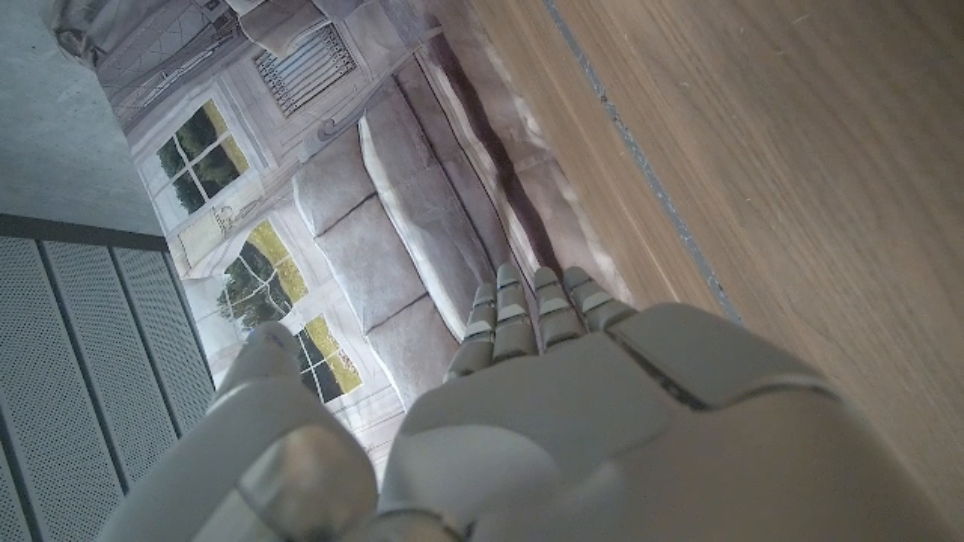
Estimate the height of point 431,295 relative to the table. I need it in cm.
29.3cm.
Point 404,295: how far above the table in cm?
33.6cm.
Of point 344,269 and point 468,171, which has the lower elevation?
Point 468,171.
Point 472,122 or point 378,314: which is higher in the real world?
Point 378,314.
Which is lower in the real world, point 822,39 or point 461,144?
Point 822,39.
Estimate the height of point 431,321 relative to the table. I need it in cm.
31.3cm.
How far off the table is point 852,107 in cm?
0.0cm.
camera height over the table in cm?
15.6cm.
